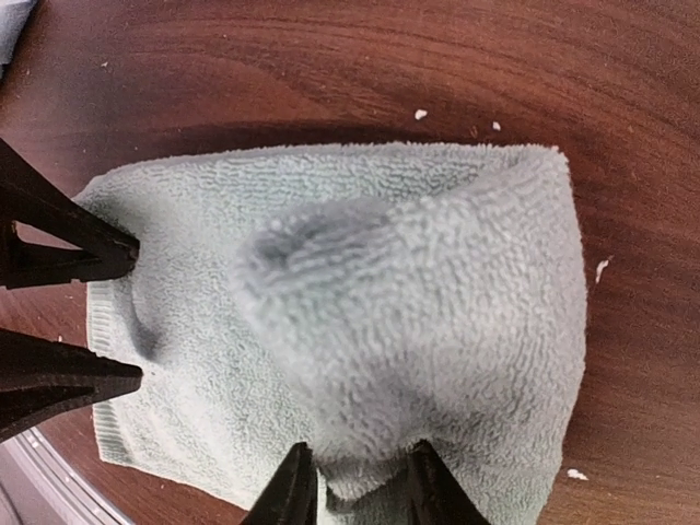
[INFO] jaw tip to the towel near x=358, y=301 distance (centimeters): 5.1
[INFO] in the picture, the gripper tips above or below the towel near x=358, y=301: below
